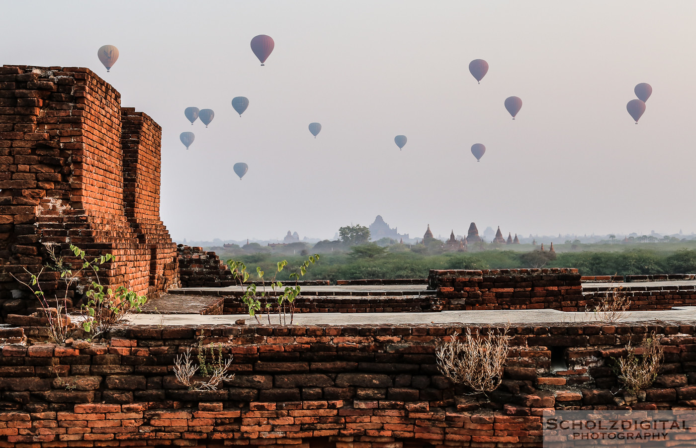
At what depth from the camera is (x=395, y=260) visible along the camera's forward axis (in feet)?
180

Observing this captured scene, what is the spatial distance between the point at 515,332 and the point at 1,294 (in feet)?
16.0

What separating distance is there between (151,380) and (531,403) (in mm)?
2934

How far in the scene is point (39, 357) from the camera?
13.7ft

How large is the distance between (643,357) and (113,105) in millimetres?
6222

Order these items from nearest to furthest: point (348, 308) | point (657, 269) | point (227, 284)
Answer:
point (348, 308) → point (227, 284) → point (657, 269)

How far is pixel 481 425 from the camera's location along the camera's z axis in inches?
159

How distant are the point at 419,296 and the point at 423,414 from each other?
158 inches

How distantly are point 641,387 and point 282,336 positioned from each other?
2.86 metres

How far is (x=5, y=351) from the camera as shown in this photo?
164 inches

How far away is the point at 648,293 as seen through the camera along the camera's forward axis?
8859 millimetres

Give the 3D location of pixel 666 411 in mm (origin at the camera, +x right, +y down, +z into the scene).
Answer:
(2491, 1468, 4164)

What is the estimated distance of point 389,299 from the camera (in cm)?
791

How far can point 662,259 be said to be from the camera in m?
44.2

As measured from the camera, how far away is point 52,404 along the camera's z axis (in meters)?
4.14

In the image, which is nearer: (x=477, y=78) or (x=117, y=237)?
(x=117, y=237)

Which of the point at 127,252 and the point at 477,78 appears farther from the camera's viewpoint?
the point at 477,78

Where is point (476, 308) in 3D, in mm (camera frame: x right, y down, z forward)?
(1816, 1199, 7562)

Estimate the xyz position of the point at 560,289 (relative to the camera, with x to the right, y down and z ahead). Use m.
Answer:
(3.11, 0.96, 7.81)

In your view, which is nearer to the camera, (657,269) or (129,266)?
(129,266)

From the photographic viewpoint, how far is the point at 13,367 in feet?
13.7

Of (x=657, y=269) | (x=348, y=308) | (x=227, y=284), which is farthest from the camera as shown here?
(x=657, y=269)

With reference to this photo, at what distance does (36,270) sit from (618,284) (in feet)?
31.8
